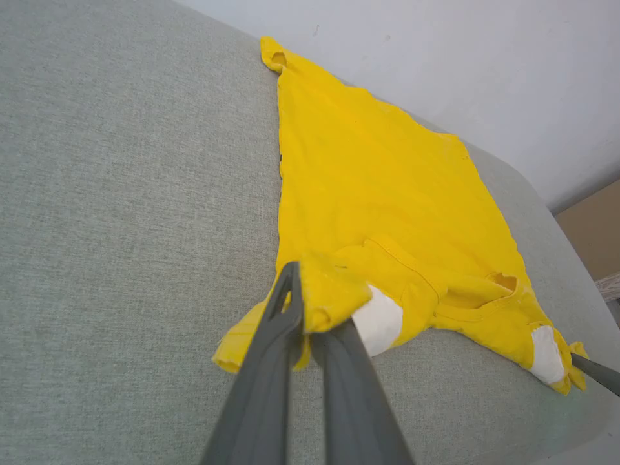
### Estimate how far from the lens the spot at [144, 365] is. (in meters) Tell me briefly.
About 0.17 m.

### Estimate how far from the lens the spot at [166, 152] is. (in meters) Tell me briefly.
About 0.22 m.

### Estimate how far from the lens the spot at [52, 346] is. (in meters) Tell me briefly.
About 0.15 m.

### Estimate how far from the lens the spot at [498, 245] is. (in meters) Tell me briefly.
About 0.36 m.

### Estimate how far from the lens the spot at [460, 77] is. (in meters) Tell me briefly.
About 0.65 m.

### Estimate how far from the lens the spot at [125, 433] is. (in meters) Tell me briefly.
About 0.16 m.

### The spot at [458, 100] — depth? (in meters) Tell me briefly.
About 0.70 m from the camera.

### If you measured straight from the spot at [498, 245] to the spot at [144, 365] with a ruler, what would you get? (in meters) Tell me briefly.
I'd say 0.37 m.

